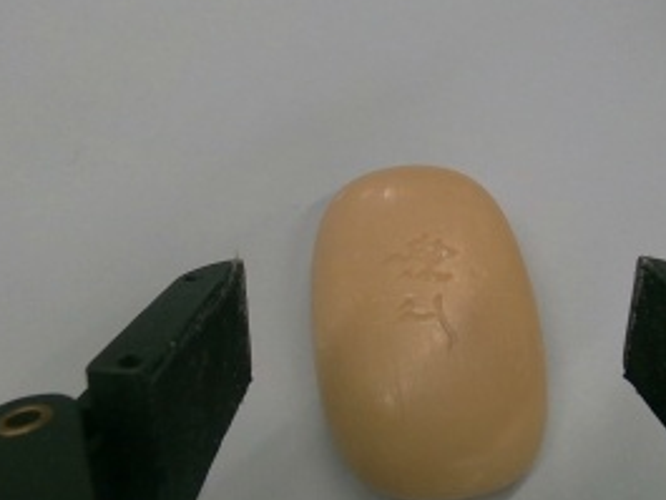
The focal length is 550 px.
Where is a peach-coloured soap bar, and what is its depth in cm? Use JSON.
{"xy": [423, 307], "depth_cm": 13.2}
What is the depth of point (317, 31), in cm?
21.6
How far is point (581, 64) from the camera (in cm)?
20.7
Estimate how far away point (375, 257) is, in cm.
14.1
